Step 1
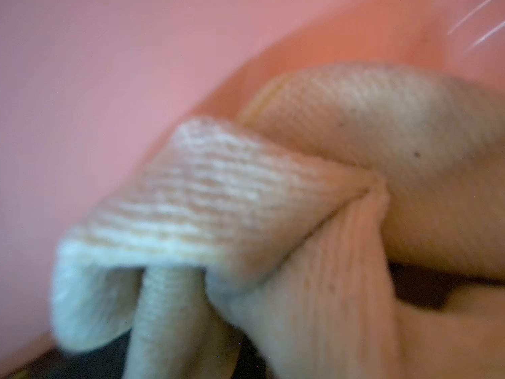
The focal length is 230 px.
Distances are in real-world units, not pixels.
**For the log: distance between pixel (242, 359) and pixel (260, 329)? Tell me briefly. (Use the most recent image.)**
distance from pixel (242, 359) to pixel (260, 329) is roughly 1.9 centimeters

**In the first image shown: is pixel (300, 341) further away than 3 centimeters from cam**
yes

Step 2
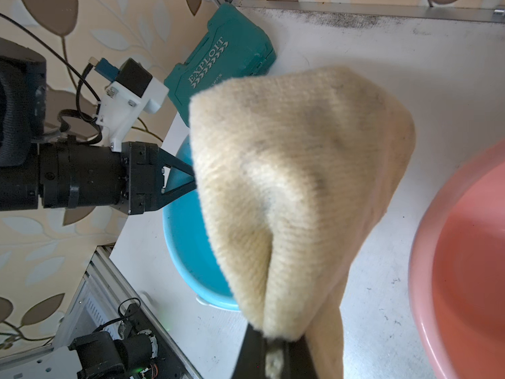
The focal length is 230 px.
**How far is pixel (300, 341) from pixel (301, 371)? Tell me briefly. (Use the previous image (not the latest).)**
The estimated distance from pixel (301, 371) to pixel (300, 341) is 0.7 centimeters.

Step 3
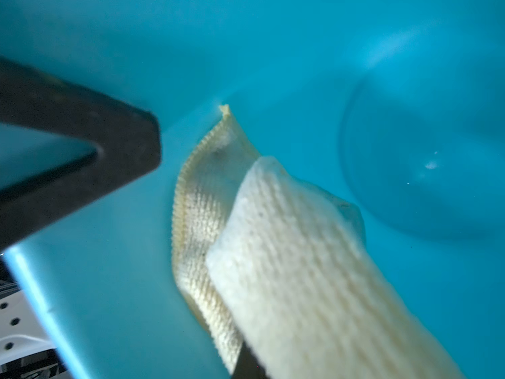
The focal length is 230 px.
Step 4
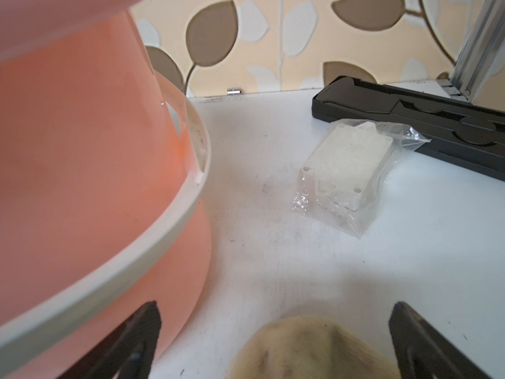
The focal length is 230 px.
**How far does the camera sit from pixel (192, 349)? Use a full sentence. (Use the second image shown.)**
The estimated depth of pixel (192, 349) from the camera is 43.9 centimeters.

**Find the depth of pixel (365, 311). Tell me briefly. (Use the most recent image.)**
The depth of pixel (365, 311) is 15.9 centimeters.

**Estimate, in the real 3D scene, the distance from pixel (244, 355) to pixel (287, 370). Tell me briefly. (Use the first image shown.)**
The straight-line distance between pixel (244, 355) and pixel (287, 370) is 2.4 centimeters.

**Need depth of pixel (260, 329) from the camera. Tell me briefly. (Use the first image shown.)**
From the lens, pixel (260, 329) is about 6.7 centimeters away.

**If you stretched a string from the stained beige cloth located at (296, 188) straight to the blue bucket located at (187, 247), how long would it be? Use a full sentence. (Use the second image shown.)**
Measured in 3D, the distance from the stained beige cloth located at (296, 188) to the blue bucket located at (187, 247) is 25.5 centimeters.

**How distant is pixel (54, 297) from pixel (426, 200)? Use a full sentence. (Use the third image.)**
Pixel (54, 297) lies at a distance from pixel (426, 200) of about 20.5 centimeters.

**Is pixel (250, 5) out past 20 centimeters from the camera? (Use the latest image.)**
yes

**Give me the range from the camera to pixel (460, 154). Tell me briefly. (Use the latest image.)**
Pixel (460, 154) lies at roughly 22.3 centimeters from the camera.

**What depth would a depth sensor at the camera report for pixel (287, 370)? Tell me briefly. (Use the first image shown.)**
The camera sees pixel (287, 370) at a depth of 6.0 centimeters.

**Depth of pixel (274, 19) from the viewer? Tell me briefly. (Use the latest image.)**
Pixel (274, 19) has a depth from the camera of 36.3 centimeters.

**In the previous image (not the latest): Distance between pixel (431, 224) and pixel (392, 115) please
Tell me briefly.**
Pixel (431, 224) and pixel (392, 115) sit about 8.0 centimeters from each other.

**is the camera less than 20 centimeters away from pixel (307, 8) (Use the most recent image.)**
no

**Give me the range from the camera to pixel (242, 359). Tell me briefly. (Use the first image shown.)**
The distance between the lens and pixel (242, 359) is 7.7 centimeters.

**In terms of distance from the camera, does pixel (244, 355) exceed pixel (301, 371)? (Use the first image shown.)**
yes

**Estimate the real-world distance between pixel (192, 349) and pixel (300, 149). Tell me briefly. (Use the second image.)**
The Euclidean distance from pixel (192, 349) to pixel (300, 149) measures 49.5 centimeters.

